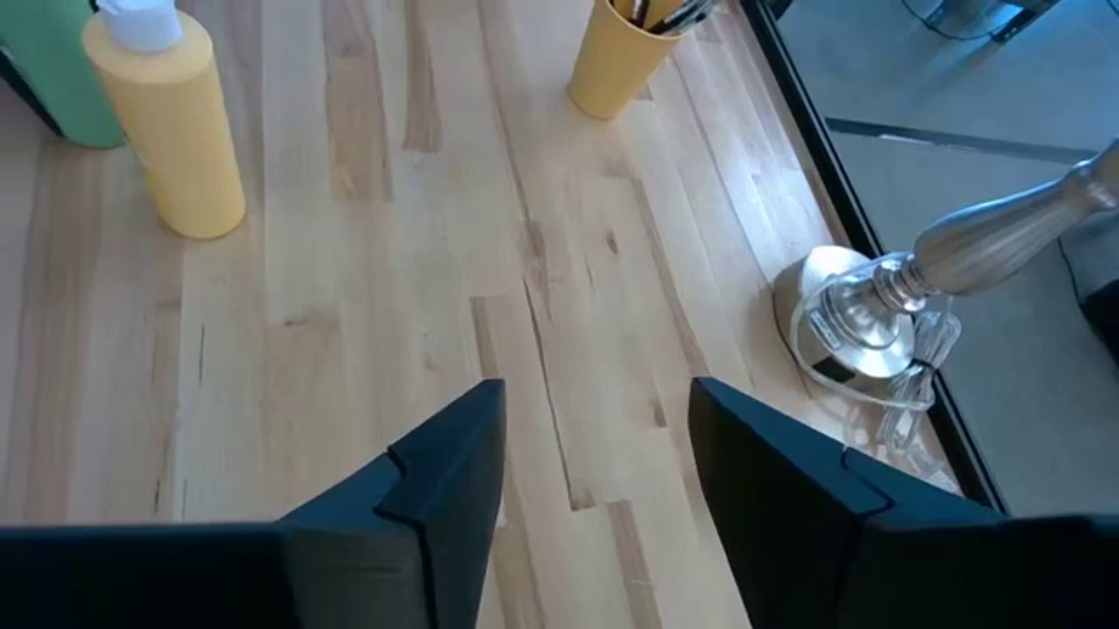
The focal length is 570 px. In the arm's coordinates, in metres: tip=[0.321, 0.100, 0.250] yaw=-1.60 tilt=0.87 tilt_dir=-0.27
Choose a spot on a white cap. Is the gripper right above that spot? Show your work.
White cap: pixel (133, 34)
Spot straight below the gripper: (451, 538)
Error right in the picture ~ -0.168 m
Error up in the picture ~ 0.177 m
Picture right, in the arm's axes = (cos(yaw), sin(yaw)) = (cos(-1.60), sin(-1.60)) = (-0.029, -1.000)
Picture up, in the arm's axes = (-sin(yaw), cos(yaw)) = (1.000, -0.029)
Move = error right * picture right + error up * picture up = -0.168 * (-0.029, -1.000) + 0.177 * (1.000, -0.029) = (0.182, 0.163) m
New position = tip + move = (0.321, 0.100) + (0.182, 0.163) = (0.503, 0.263) m
Distance to move = sqrt(0.182**2 + 0.163**2) = 0.244 m
Lined up (within 0.02 m)? 0.244 >= 0.02, so no
